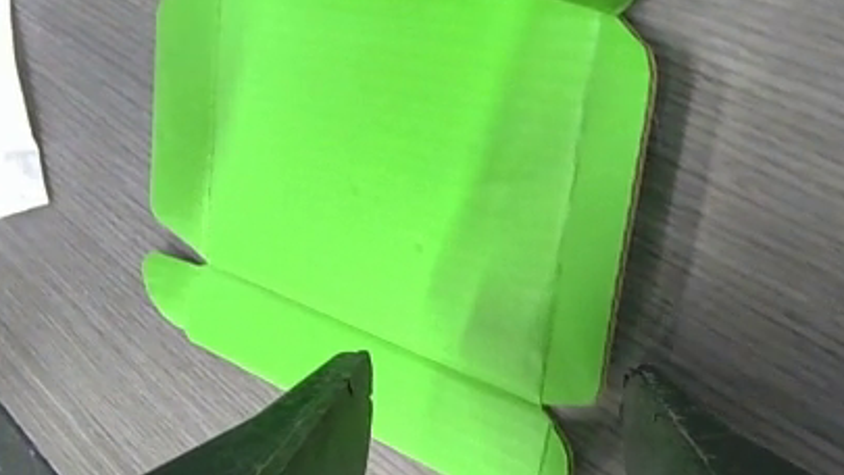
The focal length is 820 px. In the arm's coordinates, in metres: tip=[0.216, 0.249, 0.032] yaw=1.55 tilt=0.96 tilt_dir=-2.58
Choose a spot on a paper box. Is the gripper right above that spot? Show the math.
Paper box: pixel (403, 86)
Spot straight below the gripper: (534, 365)
Offset right in the image ≈ -0.035 m
Offset up in the image ≈ 0.055 m
Image right, in the arm's axes = (cos(yaw), sin(yaw)) = (cos(1.55), sin(1.55)) = (0.021, 1.000)
Image up, in the arm's axes = (-sin(yaw), cos(yaw)) = (-1.000, 0.021)
Move = offset right × image right + offset up × image up = -0.035 × (0.021, 1.000) + 0.055 × (-1.000, 0.021) = (-0.056, -0.034) m
Target = tip + move = (0.216, 0.249) + (-0.056, -0.034) = (0.160, 0.215) m
Length of the move = √((-0.056)² + (-0.034)²) = 0.066 m
Lined up (within 0.02 m)? 0.066 ≥ 0.02, so no
